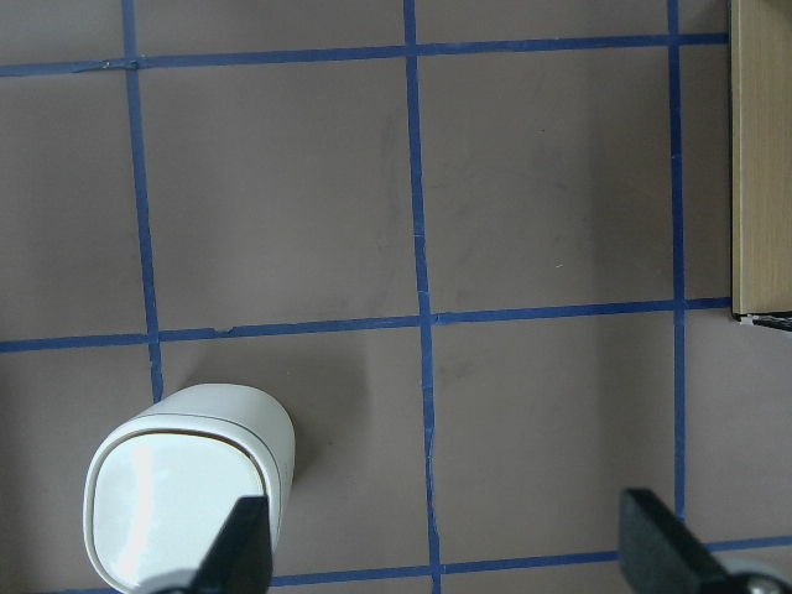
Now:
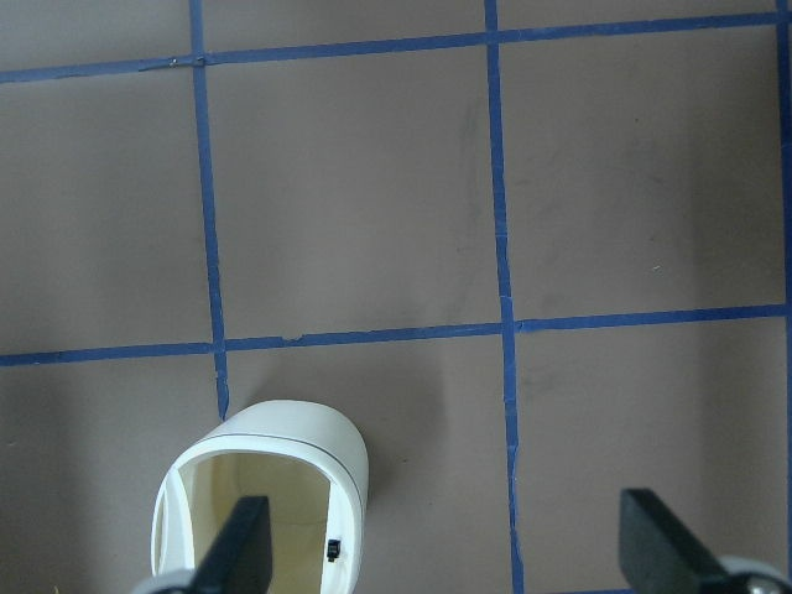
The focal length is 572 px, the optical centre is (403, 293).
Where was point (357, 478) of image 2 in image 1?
[279, 456]
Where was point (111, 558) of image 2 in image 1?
[50, 538]
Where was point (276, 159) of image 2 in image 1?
[207, 160]
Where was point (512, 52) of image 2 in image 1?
[430, 64]
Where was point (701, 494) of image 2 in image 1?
[598, 470]
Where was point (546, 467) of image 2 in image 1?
[459, 447]
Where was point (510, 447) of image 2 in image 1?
[427, 429]
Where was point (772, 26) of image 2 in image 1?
[665, 48]
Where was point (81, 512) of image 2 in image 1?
[20, 495]
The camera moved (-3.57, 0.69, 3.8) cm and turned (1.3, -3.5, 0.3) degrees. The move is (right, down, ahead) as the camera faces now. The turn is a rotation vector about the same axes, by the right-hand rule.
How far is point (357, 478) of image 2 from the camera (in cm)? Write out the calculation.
In image 1: (279, 456)
Lens distortion: small
Corrected for the turn = (279, 456) rotated by (-1.3, 3.5, -0.3) degrees = (315, 469)
Disparity in x = 315 − 357 = -42 px
Pixels from centre = 315 − 403 = -88 px
Depth = (focal length × move right − pixels from centre × move ahead) / disparity = (572 × (-3.57) − (-88) × 3.8) / (-42) = (-2042.04 − (-334.4)) / (-42) = -1707.64 / (-42) = 40.7 cm
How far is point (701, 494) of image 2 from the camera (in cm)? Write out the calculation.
In image 1: (598, 470)
Lens distortion: small
Corrected for the turn = (598, 470) rotated by (-1.3, 3.5, -0.3) degrees = (641, 488)
Disparity in x = 641 − 701 = -60 px
Pixels from centre = 641 − 403 = 238 px
Depth = (focal length × move right − pixels from centre × move ahead) / disparity = (572 × (-3.57) − 238 × 3.8) / (-60) = (-2042.04 − 904.4) / (-60) = -2946.44 / (-60) = 49.1 cm
